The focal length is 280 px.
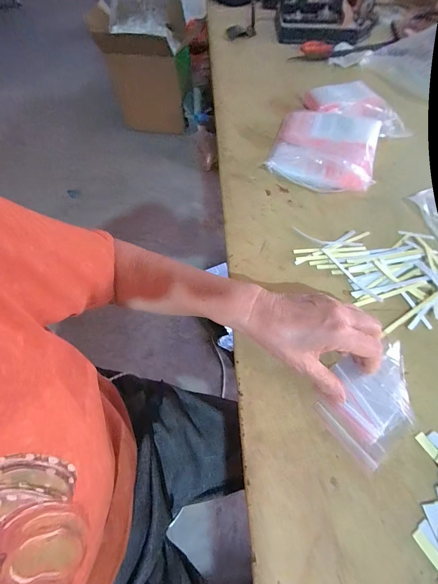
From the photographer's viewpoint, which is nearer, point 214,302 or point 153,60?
point 214,302

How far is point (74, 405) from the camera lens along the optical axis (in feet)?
0.780

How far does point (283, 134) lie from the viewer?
0.493 meters

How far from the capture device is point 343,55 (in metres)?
0.664

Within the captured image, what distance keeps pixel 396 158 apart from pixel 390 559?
53.8 centimetres

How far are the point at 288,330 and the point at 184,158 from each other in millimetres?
1567

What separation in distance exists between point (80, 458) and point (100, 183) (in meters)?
1.727

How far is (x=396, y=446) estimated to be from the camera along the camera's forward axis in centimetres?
26.6

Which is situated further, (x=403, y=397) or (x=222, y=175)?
(x=222, y=175)

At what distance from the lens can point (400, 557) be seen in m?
0.226

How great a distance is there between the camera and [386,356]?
30.4 centimetres

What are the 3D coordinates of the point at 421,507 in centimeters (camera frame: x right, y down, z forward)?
(17.6, 18.8, 24.2)

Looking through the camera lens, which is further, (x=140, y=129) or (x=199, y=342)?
(x=140, y=129)

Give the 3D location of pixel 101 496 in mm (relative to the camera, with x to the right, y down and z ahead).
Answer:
(-109, 189, 257)

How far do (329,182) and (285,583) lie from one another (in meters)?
0.475

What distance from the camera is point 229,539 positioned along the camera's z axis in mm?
783

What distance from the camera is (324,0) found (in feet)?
2.265

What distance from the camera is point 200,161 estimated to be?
153.2 cm

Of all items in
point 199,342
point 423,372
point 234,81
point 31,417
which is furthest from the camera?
point 199,342

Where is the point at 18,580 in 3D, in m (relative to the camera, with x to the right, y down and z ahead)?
(-0.137, 0.198, 0.191)

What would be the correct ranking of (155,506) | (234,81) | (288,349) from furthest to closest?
(234,81), (155,506), (288,349)

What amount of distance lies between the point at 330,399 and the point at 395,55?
72.0 centimetres

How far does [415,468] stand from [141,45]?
6.052ft
